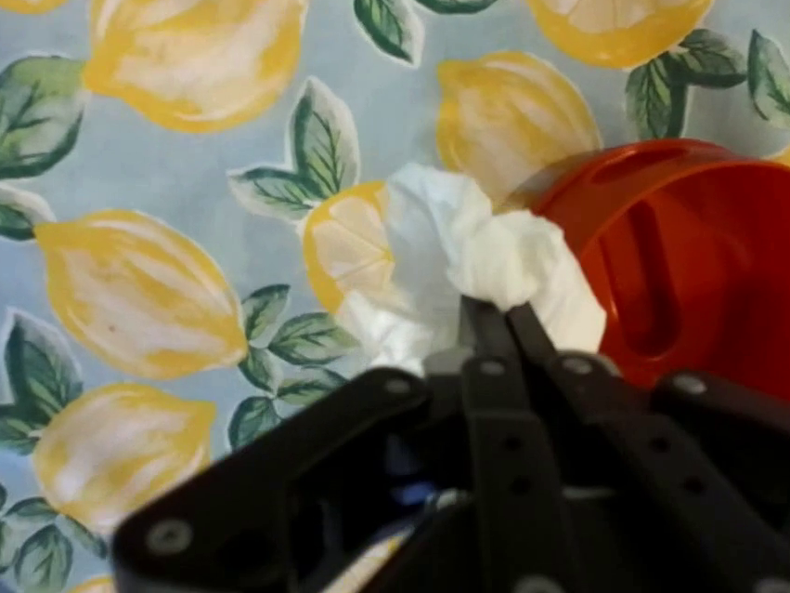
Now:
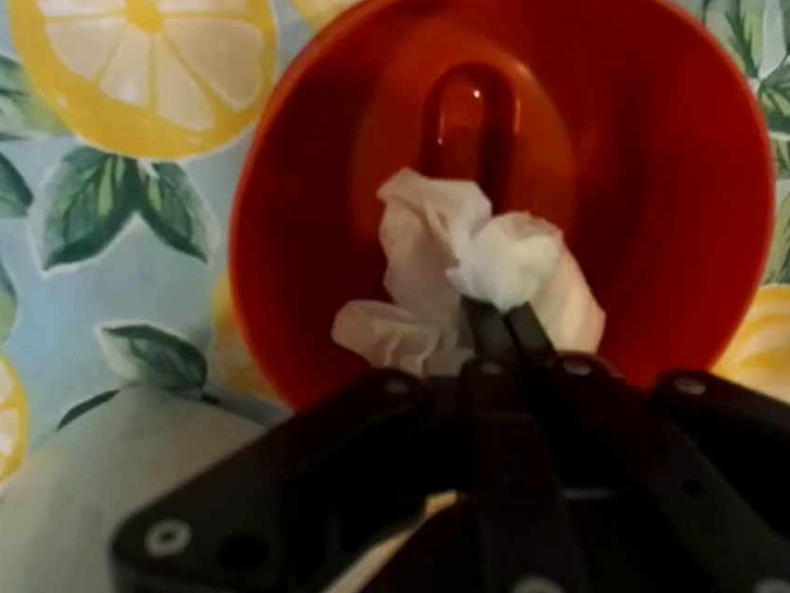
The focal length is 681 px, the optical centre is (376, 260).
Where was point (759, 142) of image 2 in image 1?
out of view
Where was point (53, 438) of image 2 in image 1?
hidden
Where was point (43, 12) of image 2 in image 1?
[333, 277]
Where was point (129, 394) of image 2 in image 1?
hidden
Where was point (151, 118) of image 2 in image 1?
hidden
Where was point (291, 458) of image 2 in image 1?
on the gripper
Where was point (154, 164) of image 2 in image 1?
hidden
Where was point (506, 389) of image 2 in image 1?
on the gripper
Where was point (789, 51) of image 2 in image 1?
out of view
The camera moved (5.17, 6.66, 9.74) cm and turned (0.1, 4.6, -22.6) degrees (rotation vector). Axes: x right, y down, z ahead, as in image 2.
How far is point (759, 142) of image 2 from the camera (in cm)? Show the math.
In image 1: out of view, so can't triangulate
Depth ≈ 15.7 cm
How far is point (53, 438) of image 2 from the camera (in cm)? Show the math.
In image 1: hidden, so can't triangulate
Depth ≈ 22.9 cm
